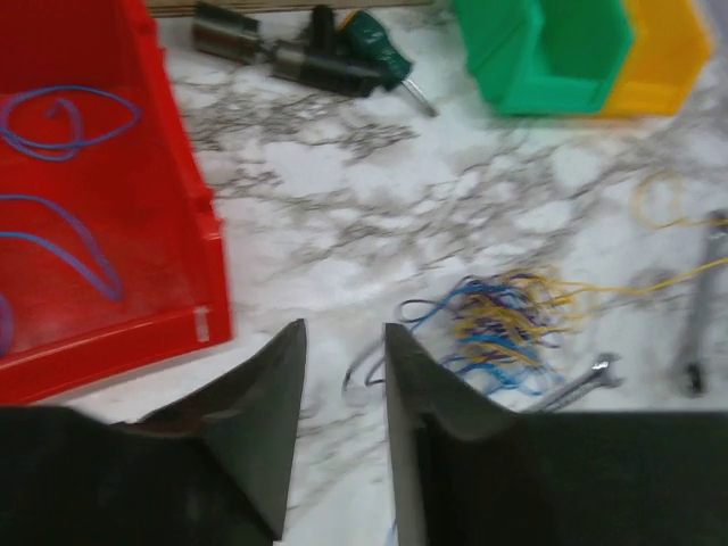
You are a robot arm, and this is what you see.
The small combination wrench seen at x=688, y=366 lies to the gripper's right.
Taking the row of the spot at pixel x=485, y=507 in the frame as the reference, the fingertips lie above it.
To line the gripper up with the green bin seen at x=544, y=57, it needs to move 7 inches to the right.
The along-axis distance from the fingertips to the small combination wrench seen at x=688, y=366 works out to 5 inches.
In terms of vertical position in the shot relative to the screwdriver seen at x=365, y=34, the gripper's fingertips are further down.
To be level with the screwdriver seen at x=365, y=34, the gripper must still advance 10 inches.
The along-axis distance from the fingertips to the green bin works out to 14 inches.
